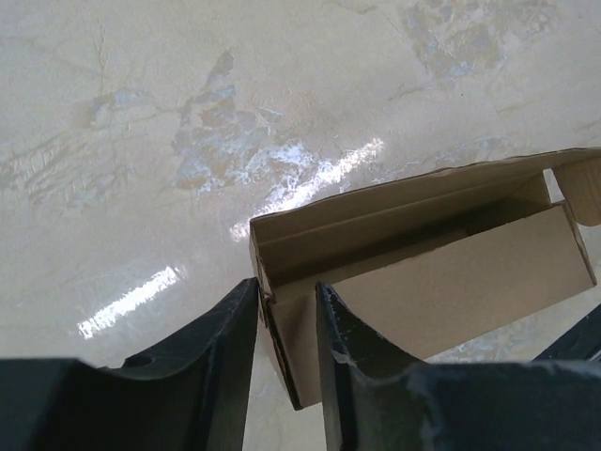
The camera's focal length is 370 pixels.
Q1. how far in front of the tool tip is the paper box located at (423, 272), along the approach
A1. ~2.5 centimeters.

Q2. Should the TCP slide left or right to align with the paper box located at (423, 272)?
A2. Right.

